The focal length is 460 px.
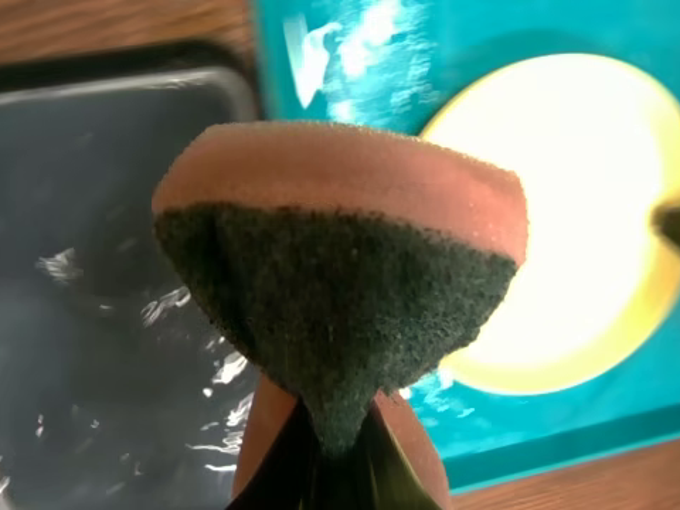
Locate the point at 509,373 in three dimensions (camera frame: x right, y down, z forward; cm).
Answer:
(10.5, 7.4, 28.7)

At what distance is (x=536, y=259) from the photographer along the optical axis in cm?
27.3

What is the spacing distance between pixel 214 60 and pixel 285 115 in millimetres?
41

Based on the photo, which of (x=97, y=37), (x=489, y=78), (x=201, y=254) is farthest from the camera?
(x=489, y=78)

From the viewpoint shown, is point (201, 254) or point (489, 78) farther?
point (489, 78)

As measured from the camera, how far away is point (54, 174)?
0.212 metres

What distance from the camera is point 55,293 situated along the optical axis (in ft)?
0.737

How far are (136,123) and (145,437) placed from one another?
166mm

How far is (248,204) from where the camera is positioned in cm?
6.4

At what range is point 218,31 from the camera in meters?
0.214

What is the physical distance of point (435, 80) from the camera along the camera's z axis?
0.787 feet

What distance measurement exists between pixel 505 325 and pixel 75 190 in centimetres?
24.5

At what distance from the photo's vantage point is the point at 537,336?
0.286m

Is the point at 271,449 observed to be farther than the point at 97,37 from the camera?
No

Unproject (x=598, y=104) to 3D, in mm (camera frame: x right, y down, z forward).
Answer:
(144, -84, 256)

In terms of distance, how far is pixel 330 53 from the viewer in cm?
22.7

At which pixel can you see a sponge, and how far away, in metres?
(340, 269), 0.064 metres

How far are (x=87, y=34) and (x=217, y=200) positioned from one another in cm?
19.3
